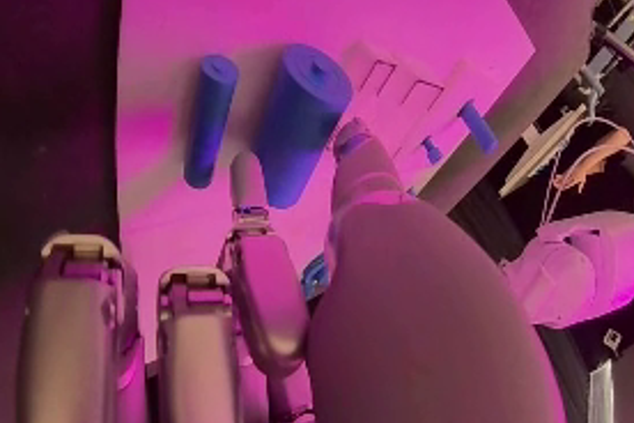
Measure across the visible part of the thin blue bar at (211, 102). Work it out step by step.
Physical size ≈ 4.9 cm
Edges: (193, 187), (222, 55)
Size in the image = sqrt((222 - 193)^2 + (187 - 55)^2) = 135 px
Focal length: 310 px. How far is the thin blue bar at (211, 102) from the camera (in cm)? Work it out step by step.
Distance from the camera = focal length * physical size / size in the image = 310 * 4.9 / 135 = 11.3 cm
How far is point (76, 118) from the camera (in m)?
0.09
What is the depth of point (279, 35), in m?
0.12
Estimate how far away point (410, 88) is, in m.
0.17
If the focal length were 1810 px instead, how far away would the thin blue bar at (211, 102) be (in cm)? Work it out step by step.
Distance from the camera = focal length * physical size / size in the image = 1810 * 4.9 / 135 = 65.7 cm
